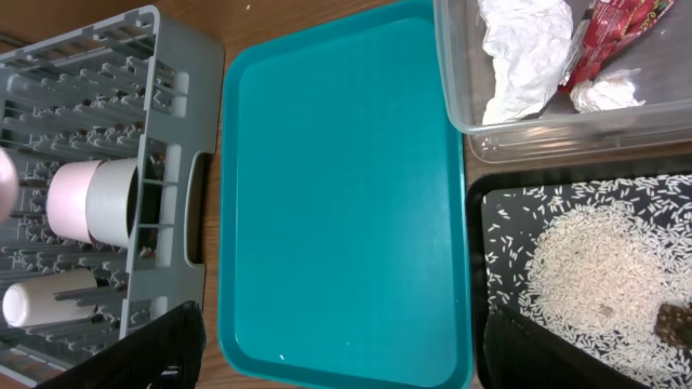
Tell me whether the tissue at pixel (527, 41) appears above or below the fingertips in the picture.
Above.
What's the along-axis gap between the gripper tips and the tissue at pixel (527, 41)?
255 mm.
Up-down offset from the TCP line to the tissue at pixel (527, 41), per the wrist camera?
66 mm up.
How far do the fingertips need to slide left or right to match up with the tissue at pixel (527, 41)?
156 mm to the right.
